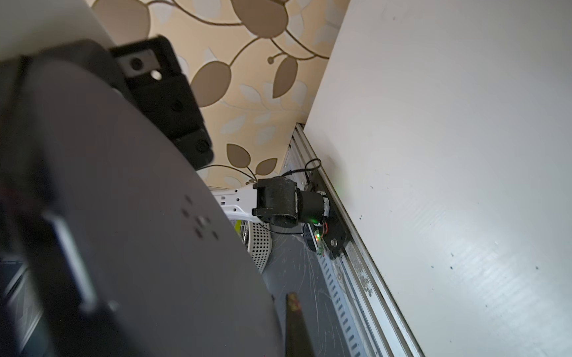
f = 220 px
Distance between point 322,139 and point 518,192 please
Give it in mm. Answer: 373
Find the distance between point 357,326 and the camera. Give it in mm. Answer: 342
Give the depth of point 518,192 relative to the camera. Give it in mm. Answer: 194
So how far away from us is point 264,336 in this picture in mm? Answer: 72
